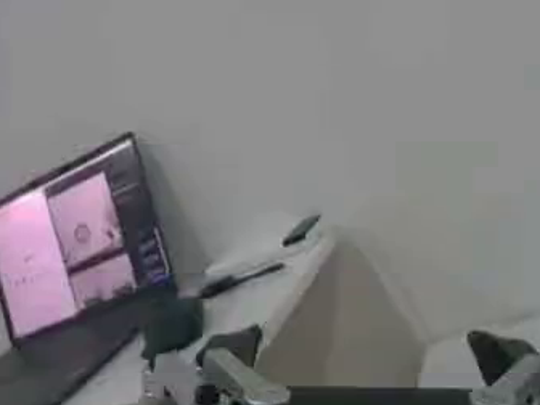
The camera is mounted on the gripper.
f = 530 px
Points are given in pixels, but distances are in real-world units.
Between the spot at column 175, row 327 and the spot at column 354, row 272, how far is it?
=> 29.3 cm
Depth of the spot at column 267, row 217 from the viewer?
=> 80.7 cm
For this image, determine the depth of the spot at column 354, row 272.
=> 76.8 cm
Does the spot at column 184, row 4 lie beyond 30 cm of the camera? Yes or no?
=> yes
